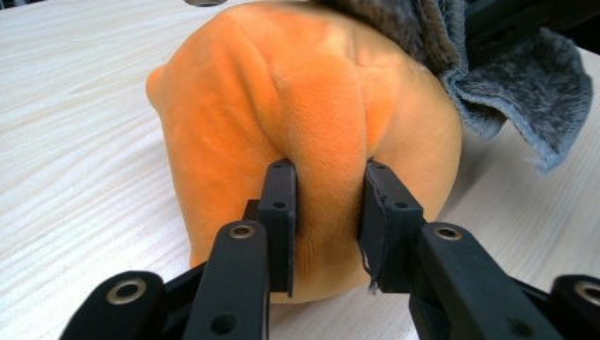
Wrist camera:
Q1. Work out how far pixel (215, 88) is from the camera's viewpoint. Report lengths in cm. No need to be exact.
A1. 12

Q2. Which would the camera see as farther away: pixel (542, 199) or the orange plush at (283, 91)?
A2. pixel (542, 199)

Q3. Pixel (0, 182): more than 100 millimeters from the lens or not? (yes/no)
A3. Yes.

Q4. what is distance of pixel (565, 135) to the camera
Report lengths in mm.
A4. 127

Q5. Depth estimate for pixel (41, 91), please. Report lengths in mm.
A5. 226

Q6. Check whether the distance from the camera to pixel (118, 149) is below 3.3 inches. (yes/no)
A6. No.

